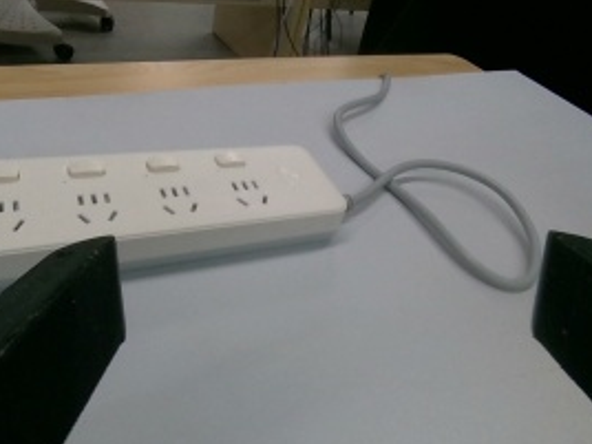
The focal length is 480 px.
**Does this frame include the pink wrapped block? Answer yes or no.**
no

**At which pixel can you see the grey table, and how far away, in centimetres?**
(x=308, y=403), 22 cm

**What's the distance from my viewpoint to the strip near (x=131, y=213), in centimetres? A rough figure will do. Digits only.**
24

